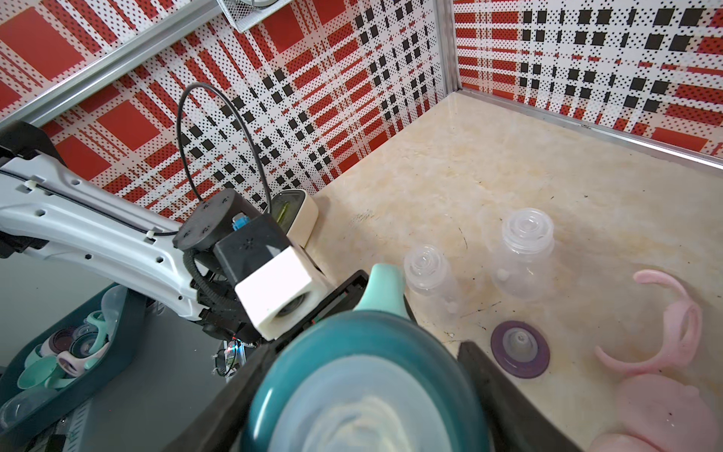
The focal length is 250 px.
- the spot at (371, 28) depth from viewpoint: 63 centimeters.
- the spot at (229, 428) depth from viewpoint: 7 centimeters.
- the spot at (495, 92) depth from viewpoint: 72 centimeters.
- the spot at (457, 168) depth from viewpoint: 59 centimeters.
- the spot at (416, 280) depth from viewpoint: 31 centimeters.
